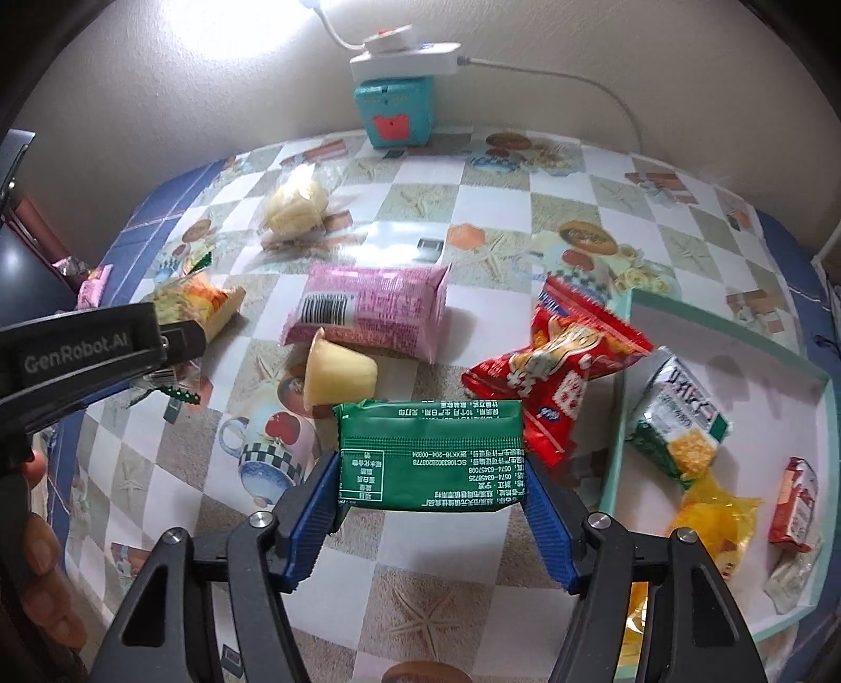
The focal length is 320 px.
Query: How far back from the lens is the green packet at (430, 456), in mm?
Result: 109 mm
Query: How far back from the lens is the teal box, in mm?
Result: 260 mm
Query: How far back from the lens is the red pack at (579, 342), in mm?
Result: 141 mm
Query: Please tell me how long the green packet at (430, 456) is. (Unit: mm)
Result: 65 mm
